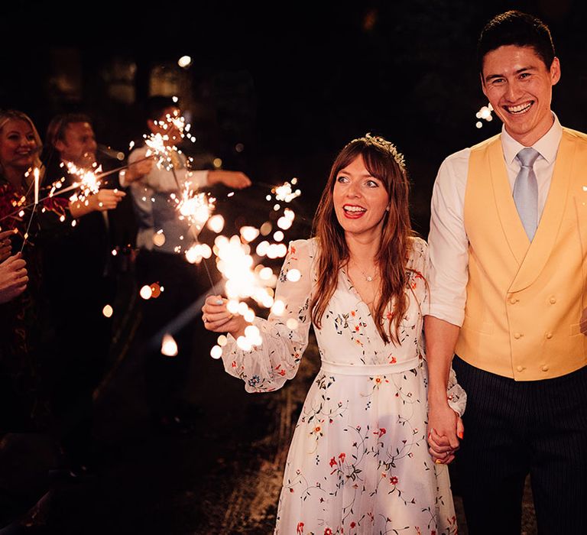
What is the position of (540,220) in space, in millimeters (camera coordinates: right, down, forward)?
(923, -175, 2479)

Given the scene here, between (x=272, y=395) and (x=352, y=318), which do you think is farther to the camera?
(x=272, y=395)

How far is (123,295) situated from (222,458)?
4652 millimetres

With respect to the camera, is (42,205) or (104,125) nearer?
(42,205)

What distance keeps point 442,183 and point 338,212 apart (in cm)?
45

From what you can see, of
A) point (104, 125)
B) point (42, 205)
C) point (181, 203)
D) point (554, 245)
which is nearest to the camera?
point (554, 245)

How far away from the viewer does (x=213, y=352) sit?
10.3ft

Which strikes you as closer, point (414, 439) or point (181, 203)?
point (414, 439)

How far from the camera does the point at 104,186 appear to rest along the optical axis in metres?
4.92

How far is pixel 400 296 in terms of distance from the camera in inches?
110

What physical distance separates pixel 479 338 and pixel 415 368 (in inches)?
13.2

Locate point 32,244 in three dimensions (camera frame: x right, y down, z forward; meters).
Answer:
(-1.49, -0.13, 3.80)

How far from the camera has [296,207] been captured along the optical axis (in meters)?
13.7

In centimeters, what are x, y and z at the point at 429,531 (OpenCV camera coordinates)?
(55, 106, 266)

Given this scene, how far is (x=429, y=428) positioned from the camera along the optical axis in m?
2.64

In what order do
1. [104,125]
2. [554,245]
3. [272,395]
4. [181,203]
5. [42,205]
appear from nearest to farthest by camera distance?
[554,245] → [42,205] → [181,203] → [272,395] → [104,125]

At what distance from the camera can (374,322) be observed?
278cm

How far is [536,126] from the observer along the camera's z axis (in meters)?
2.54

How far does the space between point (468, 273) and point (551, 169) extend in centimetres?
51

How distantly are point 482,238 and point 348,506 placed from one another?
3.91 ft

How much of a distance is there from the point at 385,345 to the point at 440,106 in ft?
37.0

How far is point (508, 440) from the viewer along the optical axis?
2572 millimetres

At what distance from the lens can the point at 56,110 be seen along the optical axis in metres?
11.0
